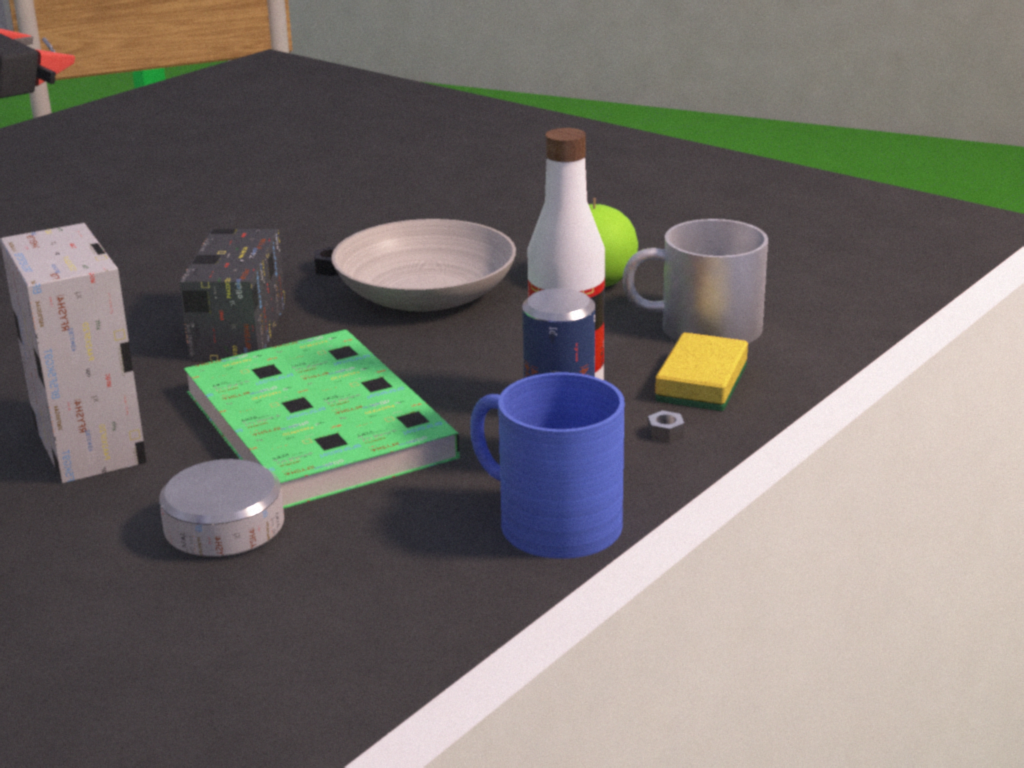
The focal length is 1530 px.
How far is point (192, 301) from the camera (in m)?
1.313
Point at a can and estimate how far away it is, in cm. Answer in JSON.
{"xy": [222, 508], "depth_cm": 105.5}
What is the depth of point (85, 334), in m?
1.118
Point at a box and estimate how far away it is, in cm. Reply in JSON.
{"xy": [74, 350], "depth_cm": 111.9}
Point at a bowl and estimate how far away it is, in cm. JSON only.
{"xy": [424, 263], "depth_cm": 150.5}
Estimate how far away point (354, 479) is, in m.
1.143
